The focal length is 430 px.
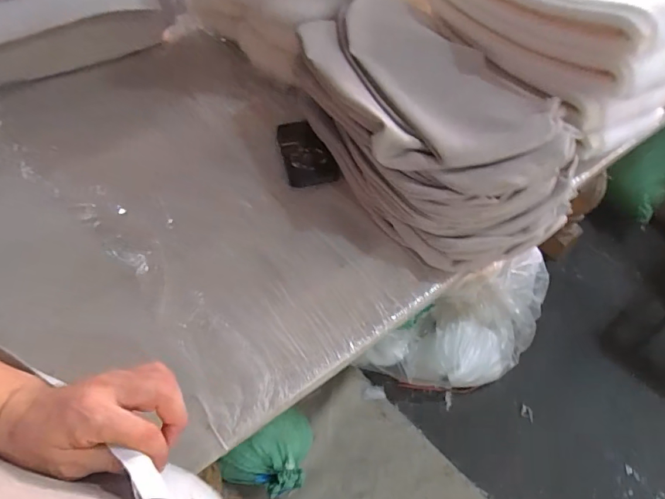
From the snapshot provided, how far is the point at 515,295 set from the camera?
3.809ft

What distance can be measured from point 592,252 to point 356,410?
1017 millimetres

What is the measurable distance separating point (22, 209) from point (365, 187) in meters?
0.52

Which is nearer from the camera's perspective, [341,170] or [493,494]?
[341,170]

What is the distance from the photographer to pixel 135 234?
65.5 cm

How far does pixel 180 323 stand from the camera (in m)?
0.55

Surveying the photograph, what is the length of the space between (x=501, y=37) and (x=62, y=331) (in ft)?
2.60

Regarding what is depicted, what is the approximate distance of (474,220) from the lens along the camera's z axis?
544 millimetres

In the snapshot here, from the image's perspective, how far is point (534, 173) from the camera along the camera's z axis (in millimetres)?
508

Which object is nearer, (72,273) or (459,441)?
(72,273)

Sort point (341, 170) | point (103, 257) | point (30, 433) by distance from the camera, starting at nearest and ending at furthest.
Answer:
point (30, 433) → point (103, 257) → point (341, 170)

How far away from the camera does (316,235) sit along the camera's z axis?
2.078ft

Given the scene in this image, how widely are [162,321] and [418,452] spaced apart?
846mm

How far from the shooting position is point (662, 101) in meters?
0.63

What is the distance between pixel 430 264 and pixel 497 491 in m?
0.81

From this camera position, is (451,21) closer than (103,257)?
No

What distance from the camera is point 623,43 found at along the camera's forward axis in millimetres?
543

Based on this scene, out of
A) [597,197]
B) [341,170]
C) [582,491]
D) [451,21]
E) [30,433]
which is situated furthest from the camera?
[597,197]

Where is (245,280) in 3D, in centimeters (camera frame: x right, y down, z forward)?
(-11.2, 4.4, 58.0)

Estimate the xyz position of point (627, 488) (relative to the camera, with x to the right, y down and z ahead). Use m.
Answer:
(0.773, 0.627, 0.990)

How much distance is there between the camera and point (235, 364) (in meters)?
0.51

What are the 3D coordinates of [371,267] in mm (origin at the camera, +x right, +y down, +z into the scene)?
(56, 27, 585)
